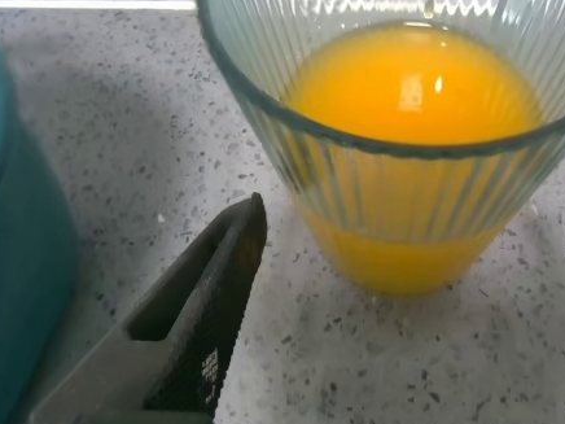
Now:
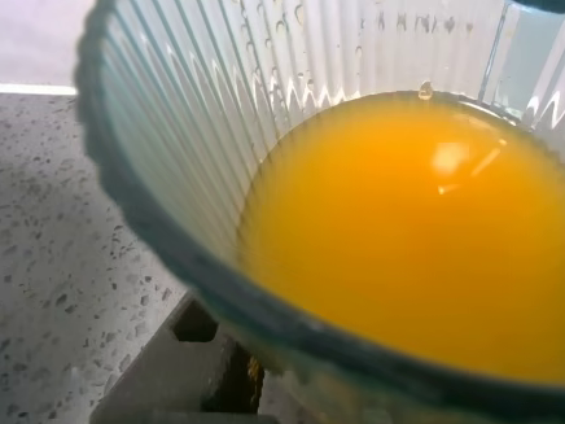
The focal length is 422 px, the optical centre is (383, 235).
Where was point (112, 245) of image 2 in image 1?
[171, 130]
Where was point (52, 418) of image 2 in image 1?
[151, 245]
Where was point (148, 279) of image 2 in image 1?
[202, 154]
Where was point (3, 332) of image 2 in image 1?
[105, 192]
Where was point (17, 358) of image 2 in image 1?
[119, 209]
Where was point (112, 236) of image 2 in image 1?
[170, 123]
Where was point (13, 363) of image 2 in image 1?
[117, 212]
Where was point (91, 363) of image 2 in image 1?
[170, 211]
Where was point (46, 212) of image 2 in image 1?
[116, 106]
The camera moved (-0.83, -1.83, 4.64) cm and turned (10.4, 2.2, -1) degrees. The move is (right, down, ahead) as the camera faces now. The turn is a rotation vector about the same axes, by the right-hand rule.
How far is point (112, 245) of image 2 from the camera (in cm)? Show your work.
Match in image 1: (171, 130)
Lens distortion: small
With the camera's turn undone = (171, 130) rotated by (-10.4, -2.2, 1) degrees = (158, 204)
Disparity in x = 158 − 112 = 46 px
Pixels from centre = 158 − 383 = -225 px
Depth = (focal length × move right − pixels from centre × move ahead) / disparity = (422 × (-0.83) − (-225) × 4.64) / 46 = (-350.26 − (-1044)) / 46 = 693.74 / 46 = 15.1 cm
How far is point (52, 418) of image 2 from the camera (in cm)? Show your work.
Match in image 1: (151, 245)
Lens distortion: small
With the camera's turn undone = (151, 245) rotated by (-10.4, -2.2, 1) degrees = (124, 320)
Disparity in y = 320 − 418 = -98 px
Pixels from centre = 320 − 235 = 85 px
Depth = (focal length × move down − pixels from centre × move ahead) / disparity = (422 × (-1.83) − 85 × 4.64) / (-98) = (-772.26 − 394.4) / (-98) = -1166.66 / (-98) = 11.9 cm
